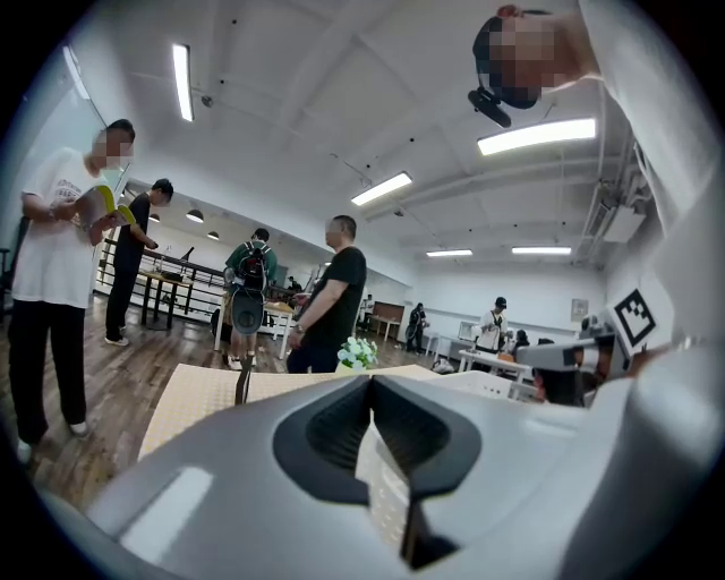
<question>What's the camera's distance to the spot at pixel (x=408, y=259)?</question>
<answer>Around 5416 millimetres</answer>
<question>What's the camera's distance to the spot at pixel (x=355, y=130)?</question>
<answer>Around 2066 millimetres</answer>
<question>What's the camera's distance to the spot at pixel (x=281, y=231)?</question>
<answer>Around 3107 millimetres</answer>
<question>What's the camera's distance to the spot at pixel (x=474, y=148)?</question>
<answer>Around 1768 millimetres</answer>
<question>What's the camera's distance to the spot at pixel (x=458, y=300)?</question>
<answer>Around 4511 millimetres</answer>
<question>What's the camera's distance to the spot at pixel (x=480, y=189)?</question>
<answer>Around 2202 millimetres</answer>
